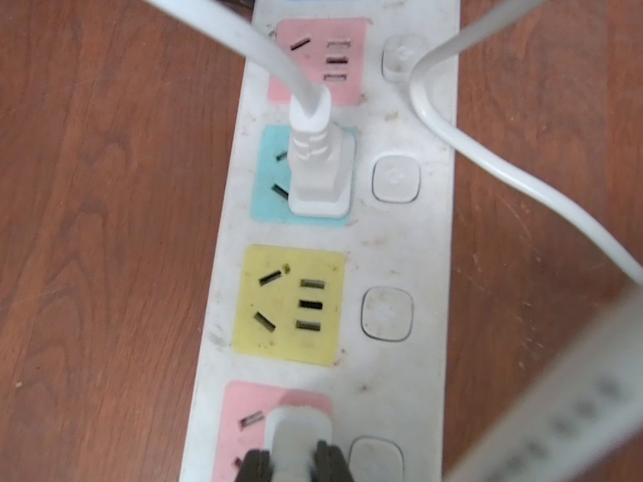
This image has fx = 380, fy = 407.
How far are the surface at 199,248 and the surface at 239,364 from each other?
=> Roughly 58mm in a straight line.
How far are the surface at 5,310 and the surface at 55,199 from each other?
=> Roughly 52mm in a straight line.
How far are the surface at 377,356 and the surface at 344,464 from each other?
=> Roughly 40mm in a straight line.
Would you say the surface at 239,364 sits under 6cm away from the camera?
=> No
